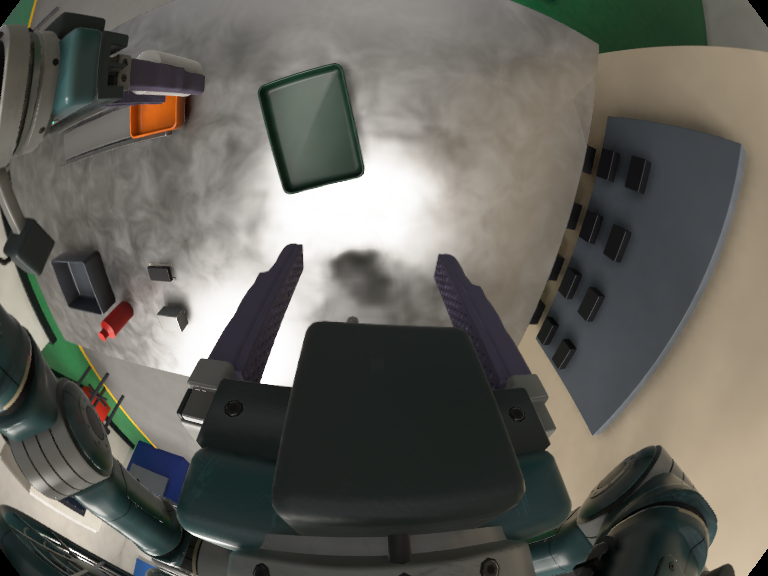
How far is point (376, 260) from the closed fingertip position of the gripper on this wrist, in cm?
21.3

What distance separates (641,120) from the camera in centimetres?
27.1

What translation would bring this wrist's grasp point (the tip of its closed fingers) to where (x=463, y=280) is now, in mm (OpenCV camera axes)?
(49, 13, -30)

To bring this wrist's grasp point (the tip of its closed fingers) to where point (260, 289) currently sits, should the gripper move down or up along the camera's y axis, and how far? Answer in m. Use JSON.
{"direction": "down", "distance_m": 0.017}

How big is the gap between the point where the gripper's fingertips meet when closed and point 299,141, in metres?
0.22

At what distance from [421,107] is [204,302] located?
1.425 ft

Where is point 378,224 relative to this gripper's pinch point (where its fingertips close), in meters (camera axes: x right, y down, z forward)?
(0.001, -0.065, 0.186)

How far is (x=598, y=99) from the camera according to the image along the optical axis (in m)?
0.39

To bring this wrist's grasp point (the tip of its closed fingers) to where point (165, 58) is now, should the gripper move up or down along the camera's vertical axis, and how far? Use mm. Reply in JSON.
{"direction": "up", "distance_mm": 150}

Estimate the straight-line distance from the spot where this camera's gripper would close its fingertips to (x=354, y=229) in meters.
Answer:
0.20

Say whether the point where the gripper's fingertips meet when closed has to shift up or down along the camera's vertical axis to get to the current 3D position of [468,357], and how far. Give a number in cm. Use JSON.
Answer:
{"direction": "down", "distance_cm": 2.8}

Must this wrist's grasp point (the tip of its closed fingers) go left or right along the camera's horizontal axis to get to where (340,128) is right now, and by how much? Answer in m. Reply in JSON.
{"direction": "left", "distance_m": 0.042}

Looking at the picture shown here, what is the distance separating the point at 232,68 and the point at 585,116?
473mm

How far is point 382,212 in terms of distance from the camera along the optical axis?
0.34m

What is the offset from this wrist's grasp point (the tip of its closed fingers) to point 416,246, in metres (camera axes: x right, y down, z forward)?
(0.052, -0.039, 0.204)

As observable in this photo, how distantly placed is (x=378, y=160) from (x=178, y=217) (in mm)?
298

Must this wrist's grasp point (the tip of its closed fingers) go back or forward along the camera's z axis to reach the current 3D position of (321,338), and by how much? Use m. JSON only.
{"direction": "back", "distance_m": 0.122}

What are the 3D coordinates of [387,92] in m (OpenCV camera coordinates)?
(0.004, -0.224, 0.267)

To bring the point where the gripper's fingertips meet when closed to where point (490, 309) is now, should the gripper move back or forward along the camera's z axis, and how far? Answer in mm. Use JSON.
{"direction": "back", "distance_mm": 50}

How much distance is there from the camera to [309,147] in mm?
294
